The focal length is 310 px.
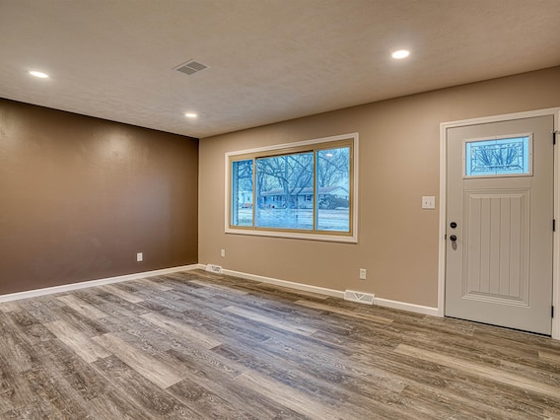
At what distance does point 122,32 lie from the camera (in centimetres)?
238

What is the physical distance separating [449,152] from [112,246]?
15.9 feet

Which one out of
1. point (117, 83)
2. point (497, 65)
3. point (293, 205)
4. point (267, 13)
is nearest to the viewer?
point (267, 13)

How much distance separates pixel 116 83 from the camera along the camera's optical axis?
11.0 feet

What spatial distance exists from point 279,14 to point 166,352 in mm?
2710

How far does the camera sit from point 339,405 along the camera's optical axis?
1.85 m

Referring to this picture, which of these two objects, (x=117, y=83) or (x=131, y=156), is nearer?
(x=117, y=83)

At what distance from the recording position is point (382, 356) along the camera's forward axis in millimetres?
2445

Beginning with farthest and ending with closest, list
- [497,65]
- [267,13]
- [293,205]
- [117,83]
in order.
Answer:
[293,205] → [117,83] → [497,65] → [267,13]

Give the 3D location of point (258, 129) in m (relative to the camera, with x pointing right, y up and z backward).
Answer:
(-0.34, 1.31, -5.05)

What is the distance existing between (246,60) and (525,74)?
261 centimetres

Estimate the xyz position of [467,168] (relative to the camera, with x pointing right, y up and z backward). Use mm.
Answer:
(1951, 434, -3116)

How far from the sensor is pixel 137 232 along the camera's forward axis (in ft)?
17.0

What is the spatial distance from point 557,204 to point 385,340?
196 cm

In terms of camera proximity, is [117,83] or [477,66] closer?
[477,66]

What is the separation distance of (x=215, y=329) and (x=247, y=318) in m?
0.40

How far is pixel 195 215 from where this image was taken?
603 centimetres

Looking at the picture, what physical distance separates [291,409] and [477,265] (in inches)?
93.9

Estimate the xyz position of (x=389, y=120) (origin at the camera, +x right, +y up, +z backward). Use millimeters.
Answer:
(1316, 1064, -3626)

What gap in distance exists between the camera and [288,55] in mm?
2683

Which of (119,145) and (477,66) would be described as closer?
(477,66)

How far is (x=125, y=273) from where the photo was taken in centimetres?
506

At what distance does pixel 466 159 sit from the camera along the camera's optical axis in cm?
313
